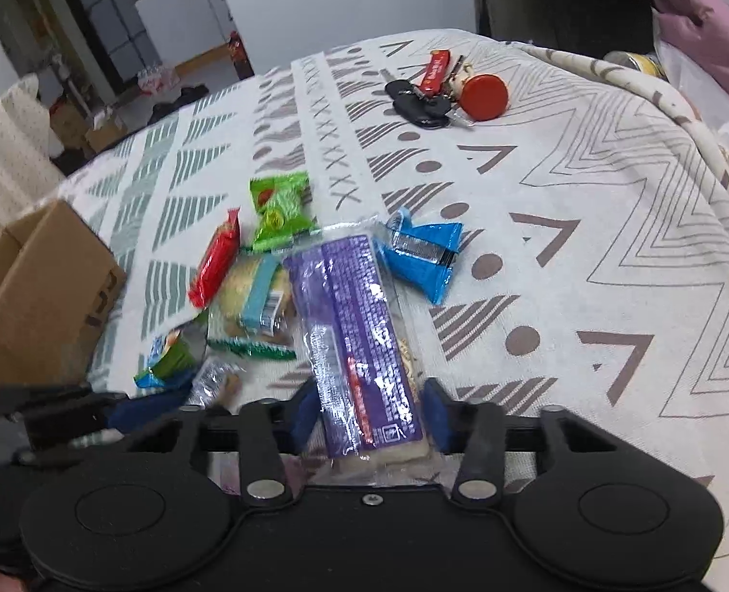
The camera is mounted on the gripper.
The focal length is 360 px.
### Please give distance of the blue foil wrapper at pixel x=422, y=256 from the spot at x=554, y=452.
The distance is about 0.133m.

### the depth at the blue foil wrapper at pixel x=422, y=256?
I'd estimate 0.185m.

### does the spot at x=554, y=452 sit closer to the lens than the spot at x=410, y=477 does
True or false?
True.

### Depth estimate for the spot at x=191, y=225, please.
Approximately 0.274m.

### Estimate how far from the lens the spot at x=261, y=441 is.
0.073m or so.

